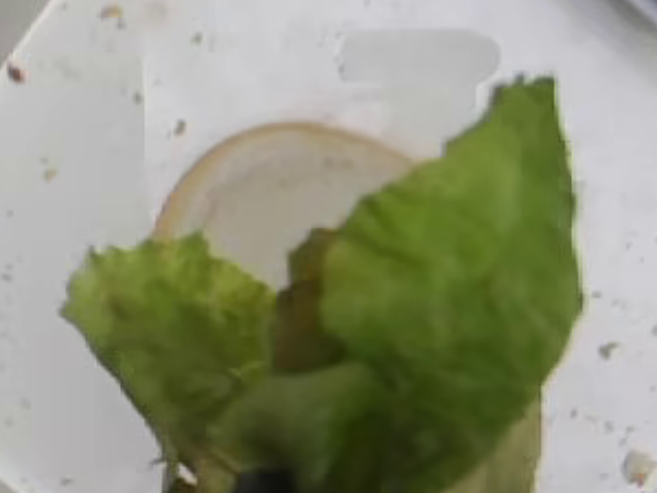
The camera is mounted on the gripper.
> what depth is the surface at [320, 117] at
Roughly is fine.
28 cm.
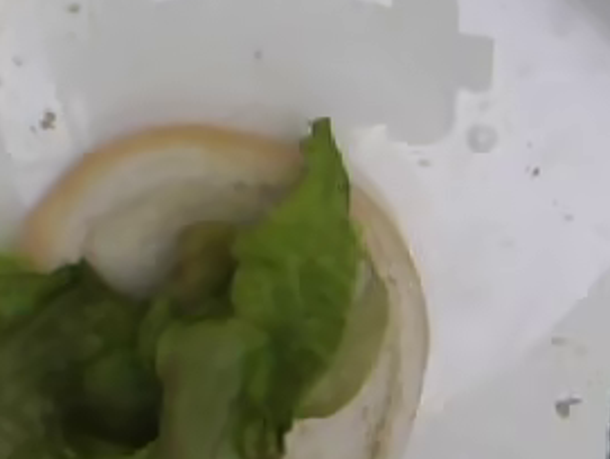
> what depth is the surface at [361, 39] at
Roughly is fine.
22 cm.
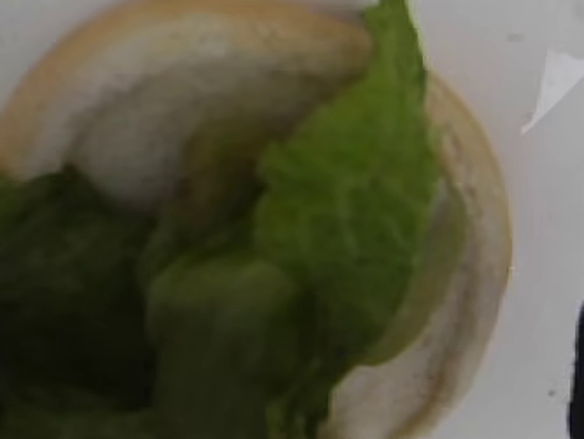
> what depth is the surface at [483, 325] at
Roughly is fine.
15 cm.
